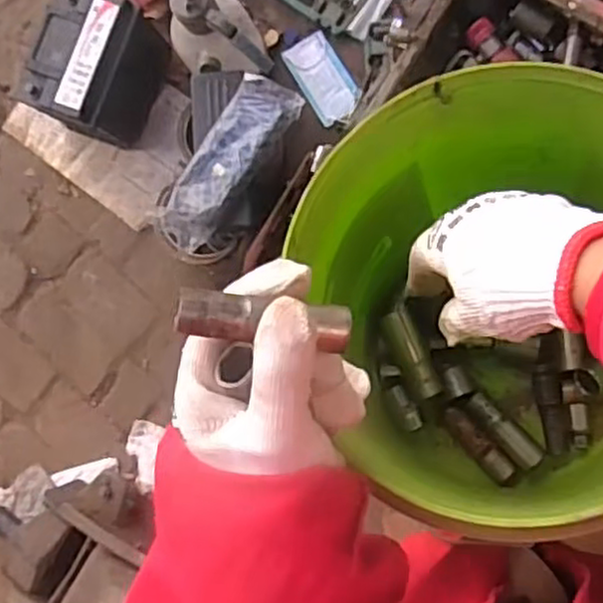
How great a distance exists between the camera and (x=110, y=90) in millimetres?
1362

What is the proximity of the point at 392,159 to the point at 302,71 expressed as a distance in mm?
1005

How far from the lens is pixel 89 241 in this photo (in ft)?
4.842

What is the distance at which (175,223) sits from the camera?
122.2cm

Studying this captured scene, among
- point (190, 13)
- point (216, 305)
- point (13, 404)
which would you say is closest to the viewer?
point (216, 305)

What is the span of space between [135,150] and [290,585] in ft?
4.136

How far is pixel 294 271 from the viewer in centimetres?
33.7

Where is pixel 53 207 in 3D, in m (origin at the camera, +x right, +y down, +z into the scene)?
(-0.479, -0.183, 1.500)

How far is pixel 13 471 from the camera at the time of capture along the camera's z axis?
1485 millimetres

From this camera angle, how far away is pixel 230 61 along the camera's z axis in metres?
1.296

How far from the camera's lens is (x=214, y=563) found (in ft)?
1.073

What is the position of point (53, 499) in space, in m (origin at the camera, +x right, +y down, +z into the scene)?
(-0.430, 0.347, 1.330)

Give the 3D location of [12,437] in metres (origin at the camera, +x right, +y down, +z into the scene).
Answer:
(-0.551, 0.263, 1.475)

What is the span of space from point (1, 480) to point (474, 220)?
1.345 m

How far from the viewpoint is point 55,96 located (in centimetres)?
132.2

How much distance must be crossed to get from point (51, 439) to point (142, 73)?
27.99 inches

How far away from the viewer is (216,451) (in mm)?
332

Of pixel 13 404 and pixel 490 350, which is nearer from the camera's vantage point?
pixel 490 350

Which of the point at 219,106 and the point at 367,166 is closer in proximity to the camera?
the point at 367,166

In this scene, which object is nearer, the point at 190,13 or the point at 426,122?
the point at 426,122

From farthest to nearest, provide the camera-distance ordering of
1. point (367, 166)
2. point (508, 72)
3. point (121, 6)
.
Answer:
point (121, 6) > point (367, 166) > point (508, 72)

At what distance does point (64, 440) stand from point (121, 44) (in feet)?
2.418

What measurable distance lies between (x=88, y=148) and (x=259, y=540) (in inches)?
50.79
